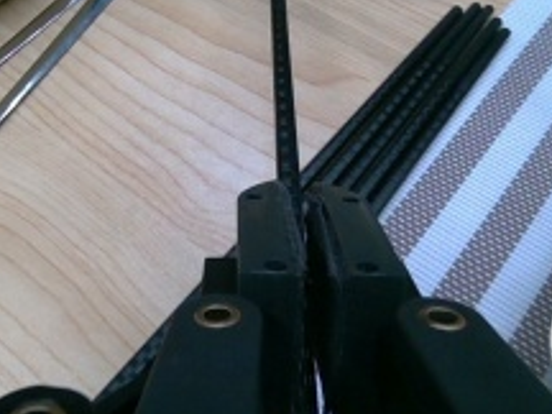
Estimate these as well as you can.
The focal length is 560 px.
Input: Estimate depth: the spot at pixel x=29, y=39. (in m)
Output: 0.207
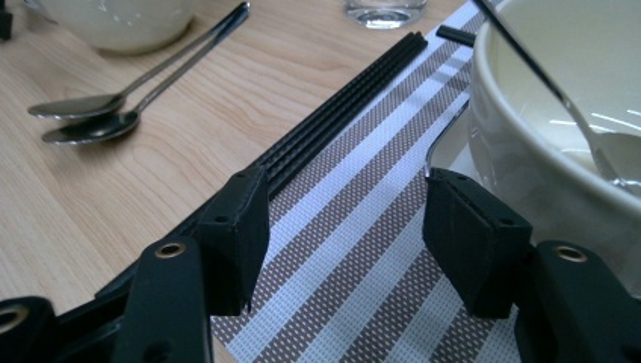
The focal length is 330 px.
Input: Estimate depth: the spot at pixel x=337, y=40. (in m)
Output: 0.239
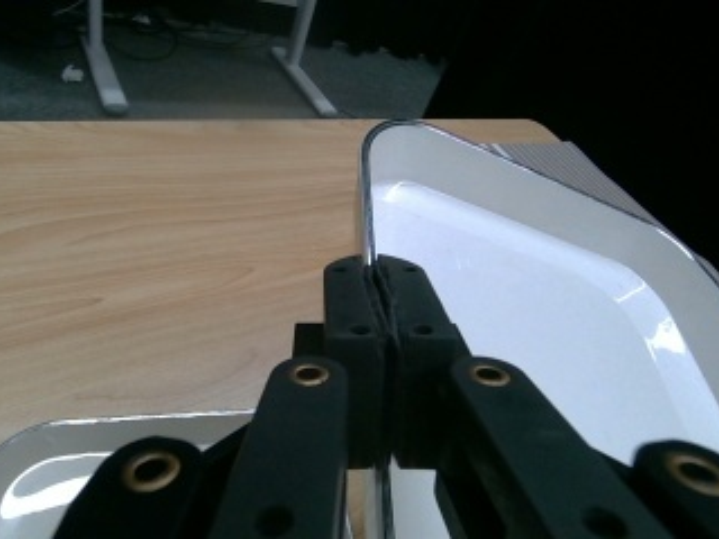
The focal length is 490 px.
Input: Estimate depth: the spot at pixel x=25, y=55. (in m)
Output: 1.408
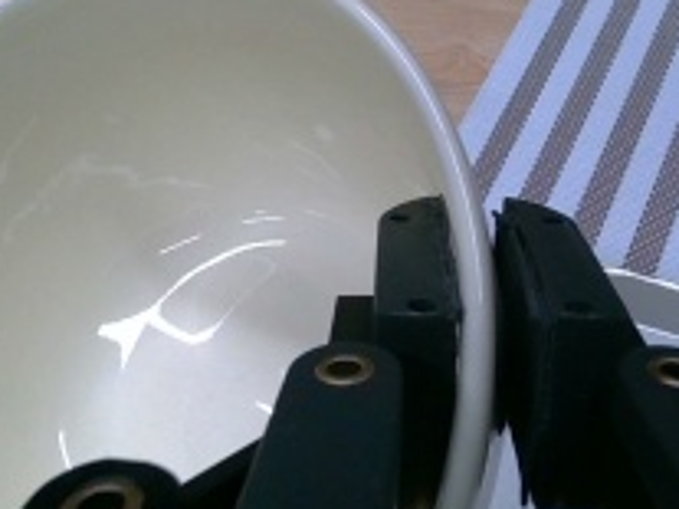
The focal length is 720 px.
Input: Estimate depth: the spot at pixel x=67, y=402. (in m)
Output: 0.184
